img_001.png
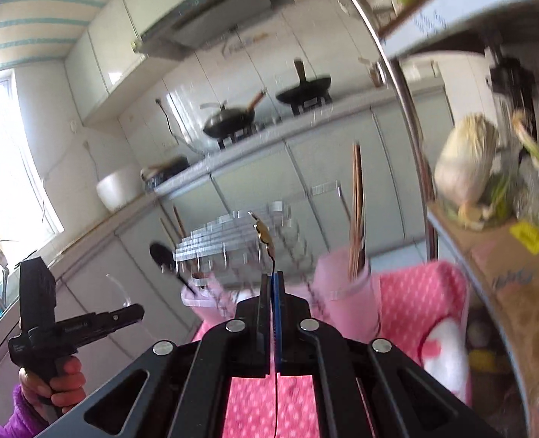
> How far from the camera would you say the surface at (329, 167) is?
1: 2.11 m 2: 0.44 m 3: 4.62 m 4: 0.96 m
4
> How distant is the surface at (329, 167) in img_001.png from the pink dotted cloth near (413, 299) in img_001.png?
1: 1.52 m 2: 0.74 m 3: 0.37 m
2
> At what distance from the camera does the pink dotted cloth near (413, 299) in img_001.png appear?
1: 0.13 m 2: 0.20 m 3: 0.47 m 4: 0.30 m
4
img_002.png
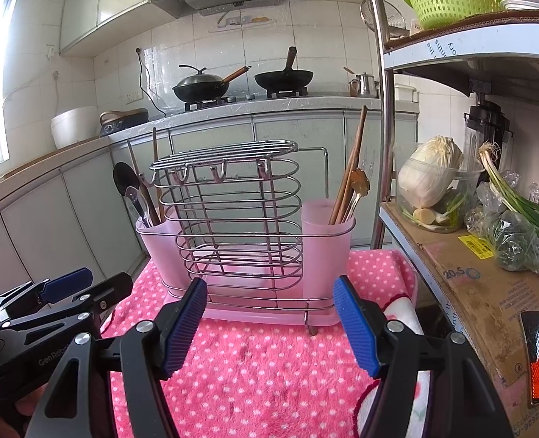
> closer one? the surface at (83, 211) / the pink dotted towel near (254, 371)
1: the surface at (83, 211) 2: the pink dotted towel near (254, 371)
2
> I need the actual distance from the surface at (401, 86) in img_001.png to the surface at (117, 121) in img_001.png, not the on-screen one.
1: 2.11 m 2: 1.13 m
1
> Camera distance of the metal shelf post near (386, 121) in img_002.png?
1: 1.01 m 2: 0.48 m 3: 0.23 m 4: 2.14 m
2
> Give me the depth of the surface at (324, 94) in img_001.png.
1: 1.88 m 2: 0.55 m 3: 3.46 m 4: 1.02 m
4
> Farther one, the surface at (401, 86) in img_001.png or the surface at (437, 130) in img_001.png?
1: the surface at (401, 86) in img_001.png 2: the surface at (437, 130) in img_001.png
2
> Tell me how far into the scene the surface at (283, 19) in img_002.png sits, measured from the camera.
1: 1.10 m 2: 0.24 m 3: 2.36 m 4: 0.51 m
1
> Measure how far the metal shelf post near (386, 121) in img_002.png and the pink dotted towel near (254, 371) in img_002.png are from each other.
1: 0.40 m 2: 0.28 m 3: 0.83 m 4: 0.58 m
4
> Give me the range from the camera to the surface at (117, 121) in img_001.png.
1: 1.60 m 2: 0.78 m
1
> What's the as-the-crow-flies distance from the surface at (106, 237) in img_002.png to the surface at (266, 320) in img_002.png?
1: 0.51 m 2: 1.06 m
2
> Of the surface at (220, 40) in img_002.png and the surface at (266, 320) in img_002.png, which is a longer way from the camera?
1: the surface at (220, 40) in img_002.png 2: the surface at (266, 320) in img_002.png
1
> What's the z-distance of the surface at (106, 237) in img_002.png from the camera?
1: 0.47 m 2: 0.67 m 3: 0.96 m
3
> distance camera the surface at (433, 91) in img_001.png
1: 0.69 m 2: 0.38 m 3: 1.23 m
1
